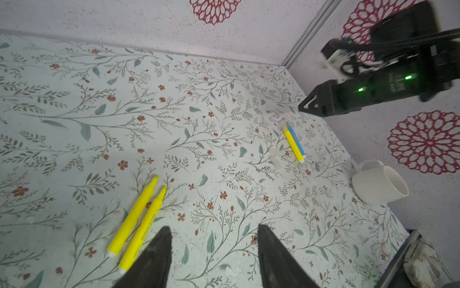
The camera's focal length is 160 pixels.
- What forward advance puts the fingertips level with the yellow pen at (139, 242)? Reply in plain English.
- The along-axis distance from the fingertips to the yellow pen at (139, 242) works out to 8.1 cm.
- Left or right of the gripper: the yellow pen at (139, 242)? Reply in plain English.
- To bring the tool in line with the yellow pen at (139, 242), nudge it left.
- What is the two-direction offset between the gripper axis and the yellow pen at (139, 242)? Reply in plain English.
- The in-plane displacement from the gripper axis to the yellow pen at (139, 242) amounts to 11.2 cm left and 13.3 cm down.
